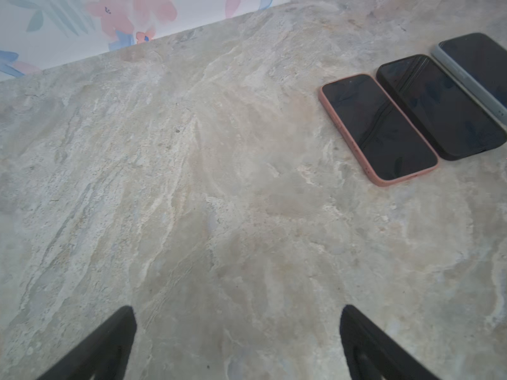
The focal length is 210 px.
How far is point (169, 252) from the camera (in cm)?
21.7
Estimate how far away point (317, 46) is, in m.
0.340
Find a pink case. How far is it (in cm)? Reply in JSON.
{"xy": [379, 130], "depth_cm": 24.8}
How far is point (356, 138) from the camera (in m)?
0.247
